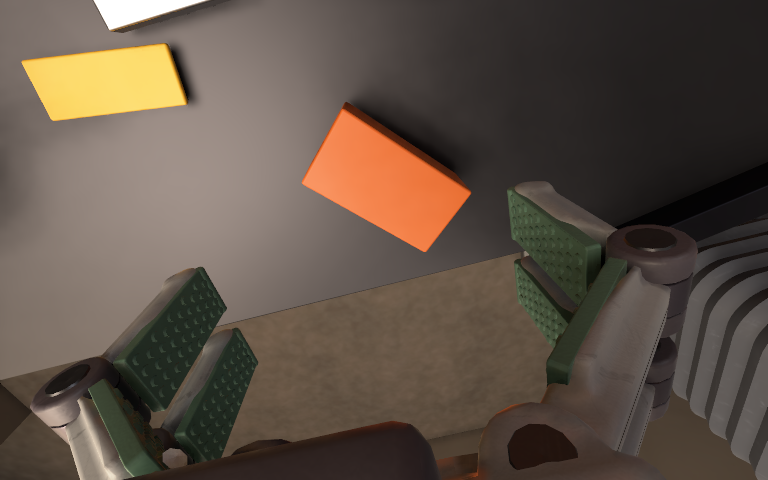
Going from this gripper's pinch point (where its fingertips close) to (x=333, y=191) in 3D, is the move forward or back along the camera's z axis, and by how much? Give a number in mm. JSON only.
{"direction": "forward", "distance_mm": 113}

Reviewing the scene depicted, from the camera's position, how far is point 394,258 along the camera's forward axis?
0.334 m

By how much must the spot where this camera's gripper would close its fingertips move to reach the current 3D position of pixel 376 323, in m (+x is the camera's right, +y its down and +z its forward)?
(-0.024, 0.318, 1.255)

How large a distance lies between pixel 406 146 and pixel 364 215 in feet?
0.193

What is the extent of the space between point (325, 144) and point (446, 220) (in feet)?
0.344

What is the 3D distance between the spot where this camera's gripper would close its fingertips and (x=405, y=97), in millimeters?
187

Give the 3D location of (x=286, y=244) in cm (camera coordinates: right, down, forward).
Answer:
(-9.0, 0.4, 32.0)

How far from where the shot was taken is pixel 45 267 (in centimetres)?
31.6

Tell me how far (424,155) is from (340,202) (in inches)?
3.03

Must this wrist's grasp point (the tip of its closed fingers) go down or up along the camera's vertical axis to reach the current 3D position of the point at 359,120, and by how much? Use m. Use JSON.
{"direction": "up", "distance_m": 0.096}

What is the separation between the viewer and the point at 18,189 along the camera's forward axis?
0.283 m

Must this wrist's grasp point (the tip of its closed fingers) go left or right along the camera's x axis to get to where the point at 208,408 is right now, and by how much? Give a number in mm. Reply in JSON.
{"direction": "left", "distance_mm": 51}

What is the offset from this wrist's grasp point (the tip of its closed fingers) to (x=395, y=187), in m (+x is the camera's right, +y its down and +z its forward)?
(0.014, -0.055, 0.115)

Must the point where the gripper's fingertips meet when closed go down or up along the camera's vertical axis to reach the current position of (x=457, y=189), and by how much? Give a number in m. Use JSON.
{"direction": "up", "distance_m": 0.054}

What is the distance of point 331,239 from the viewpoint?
1.052 feet

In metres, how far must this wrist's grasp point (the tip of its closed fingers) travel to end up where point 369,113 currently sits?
0.181

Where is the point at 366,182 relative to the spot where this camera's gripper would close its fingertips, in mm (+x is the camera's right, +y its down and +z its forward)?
(-7, -58, 112)

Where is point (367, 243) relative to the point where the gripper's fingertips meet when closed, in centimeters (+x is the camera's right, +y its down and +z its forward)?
(-1.0, -1.4, 19.0)

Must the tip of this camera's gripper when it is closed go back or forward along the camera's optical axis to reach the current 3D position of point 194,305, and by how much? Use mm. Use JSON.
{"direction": "back", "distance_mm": 17}

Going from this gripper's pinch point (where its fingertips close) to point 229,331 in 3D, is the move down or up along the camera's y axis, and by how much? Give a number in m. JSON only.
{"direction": "down", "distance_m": 0.019}
